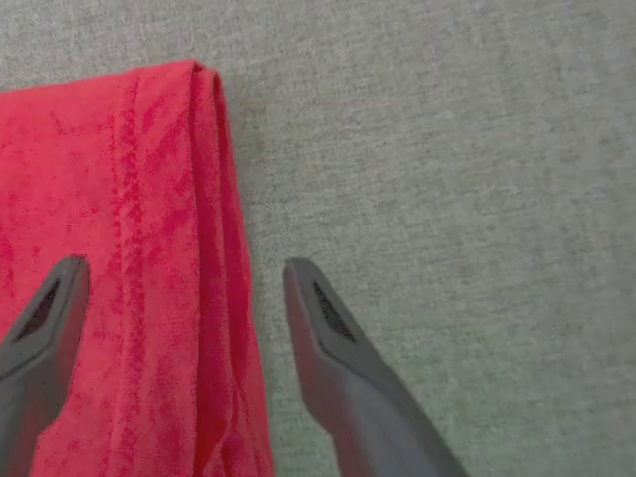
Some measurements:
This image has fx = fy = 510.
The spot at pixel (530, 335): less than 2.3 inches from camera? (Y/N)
N
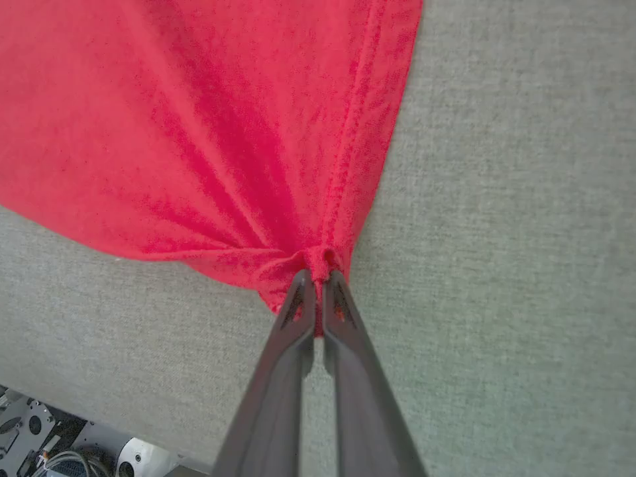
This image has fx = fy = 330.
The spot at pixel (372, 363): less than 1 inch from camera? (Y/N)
N
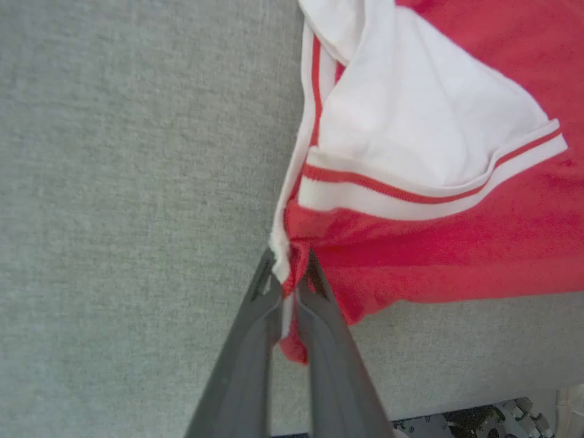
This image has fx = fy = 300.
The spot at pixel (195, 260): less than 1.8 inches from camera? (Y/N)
N
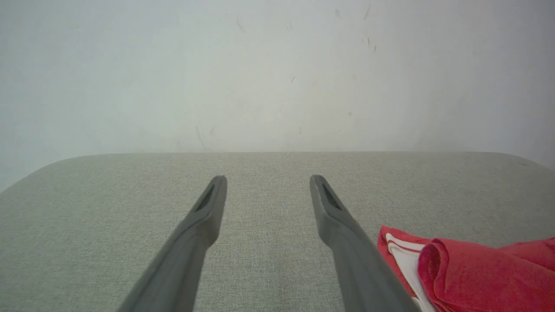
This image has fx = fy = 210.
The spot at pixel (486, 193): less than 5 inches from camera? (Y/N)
N
